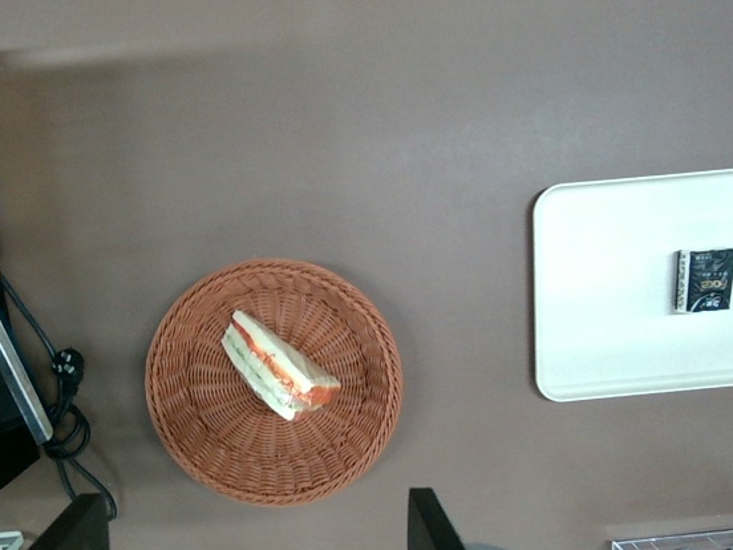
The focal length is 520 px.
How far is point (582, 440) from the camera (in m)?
0.660
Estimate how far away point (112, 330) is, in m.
0.625
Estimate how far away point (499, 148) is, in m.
0.594
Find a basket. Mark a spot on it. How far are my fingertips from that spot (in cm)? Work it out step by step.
Where the fingertips would meet: at (286, 490), depth ~ 16.3 cm
Basket: at (255, 457), depth ~ 64.1 cm
Forward = object depth - fingertip depth = 64.1 - 16.3 = 47.8 cm
Right of the fingertips ~ -7.4 cm
Down from the fingertips ~ 11.2 cm
Straight-line distance = sqrt(forward**2 + right**2 + down**2) = sqrt(47.8**2 + (-7.4)**2 + 11.2**2) = 49.6 cm
